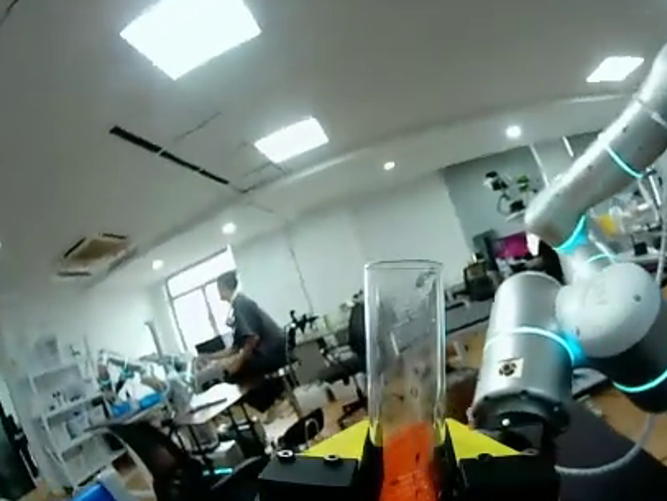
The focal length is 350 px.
**Question:** Find the real distance, not the image one, between point (331, 330) and point (516, 199). Answer in m. Round it.
**Answer:** 2.7

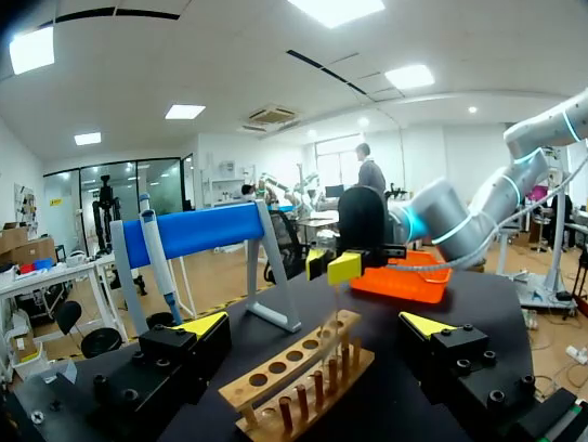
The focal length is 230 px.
**Question:** Find the real distance, not the image one, between the rack near (301, 377) and point (308, 224). Answer in m. Round it.
**Answer:** 1.9

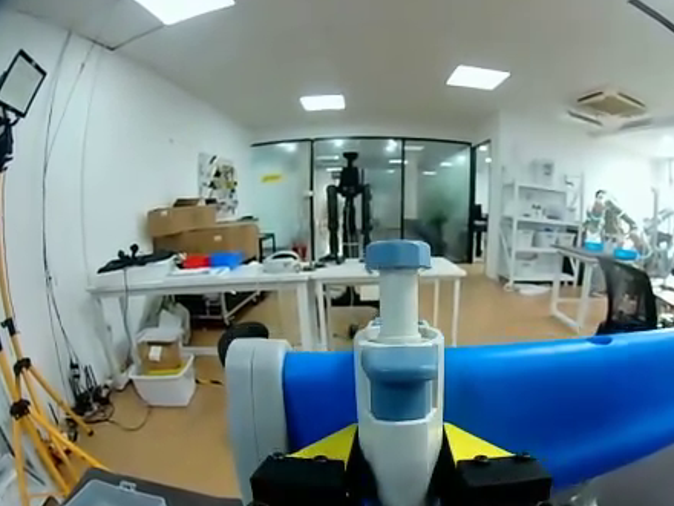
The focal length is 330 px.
**Question:** Find the real distance, not the image one, between point (147, 327) and point (405, 482). Answer in m. Round it.
**Answer:** 3.1

